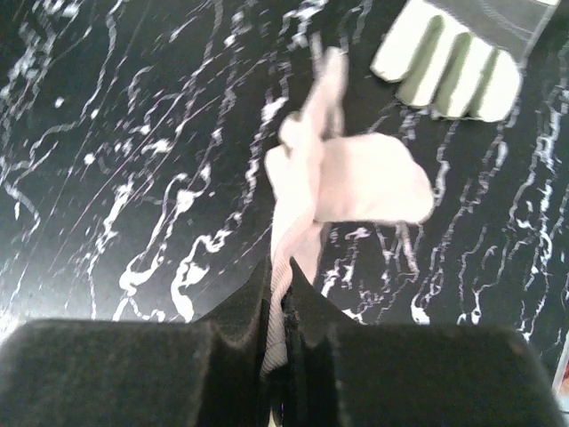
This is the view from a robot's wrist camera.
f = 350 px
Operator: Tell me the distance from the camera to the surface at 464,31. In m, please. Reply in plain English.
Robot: The camera is 0.339 m from the surface at 464,31.
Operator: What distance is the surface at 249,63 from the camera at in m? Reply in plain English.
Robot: Roughly 0.303 m.
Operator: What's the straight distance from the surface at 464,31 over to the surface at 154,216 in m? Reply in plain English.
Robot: ~0.341 m
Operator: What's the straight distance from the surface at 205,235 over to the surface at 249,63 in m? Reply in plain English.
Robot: 0.153 m or so.
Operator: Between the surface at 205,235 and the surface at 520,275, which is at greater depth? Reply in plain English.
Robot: The surface at 520,275 is the farther one.
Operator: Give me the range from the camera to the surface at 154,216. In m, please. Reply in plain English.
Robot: Estimated at 0.284 m.
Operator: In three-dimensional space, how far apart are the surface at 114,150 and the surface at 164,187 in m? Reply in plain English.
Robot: It's about 0.048 m.
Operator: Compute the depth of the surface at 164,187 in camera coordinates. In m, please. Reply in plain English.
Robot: Around 0.286 m.
